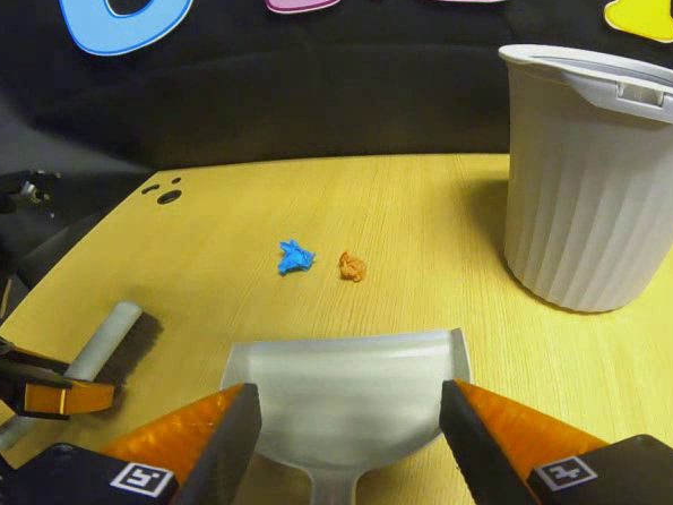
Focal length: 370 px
Along the viewing axis, the point at column 293, row 137 lies beyond the point at column 121, row 247 by 11 cm.
The camera depth at the point at column 51, row 108 is 57 cm.
The distance between the lens and the point at column 342, row 227 is 48 cm.
Looking through the camera, the point at column 567, row 244 is about 26 cm away.
The range from the camera to the point at column 108, row 33 is 44 cm.
